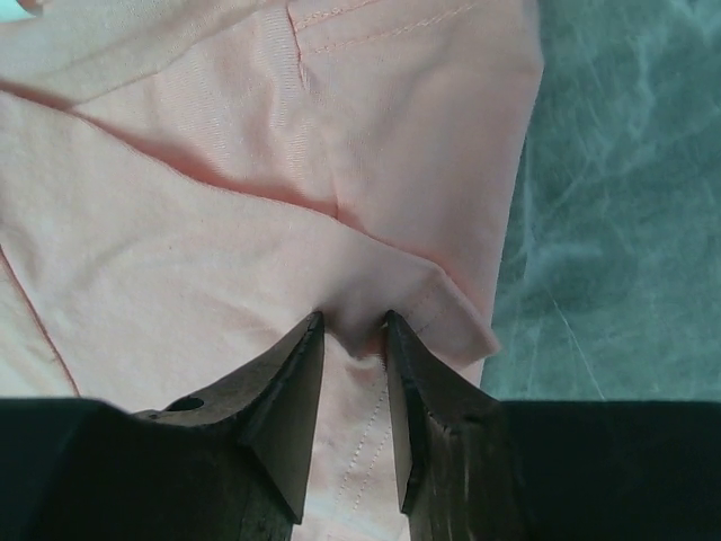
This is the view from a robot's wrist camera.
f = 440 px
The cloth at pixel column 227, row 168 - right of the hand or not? no
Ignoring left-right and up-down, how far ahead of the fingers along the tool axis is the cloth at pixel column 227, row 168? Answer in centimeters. 2.8 centimeters
